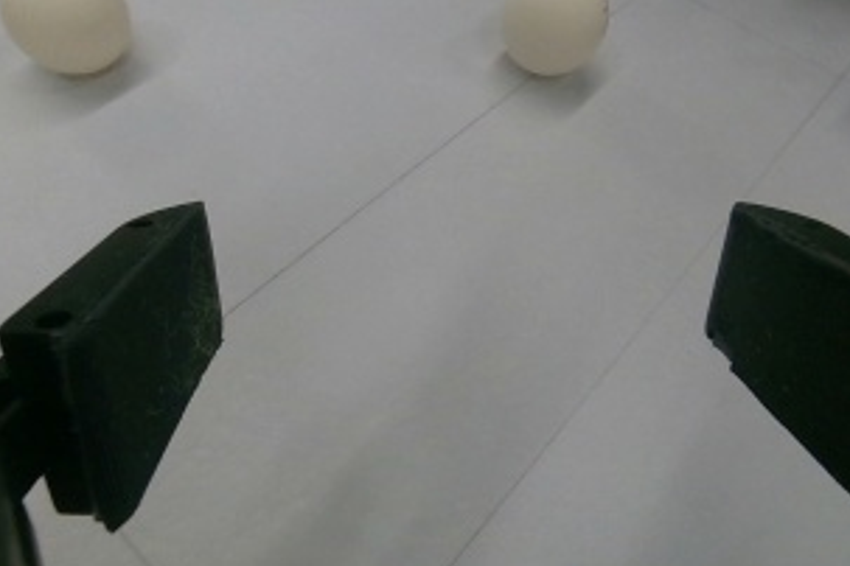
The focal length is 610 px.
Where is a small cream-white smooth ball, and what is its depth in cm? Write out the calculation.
Pixel: (556, 4)
Opposite edges: (503, 18), (607, 18)
Size in pixels = 607 − 503 = 104 px
Actual size ≈ 3.7 cm
Distance from the camera = focal length × actual size / size in pixels = 610 × 3.7 / 104 = 21.7 cm
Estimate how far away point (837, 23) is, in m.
0.28
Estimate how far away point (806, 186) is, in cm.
22.3
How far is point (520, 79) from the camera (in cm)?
24.2
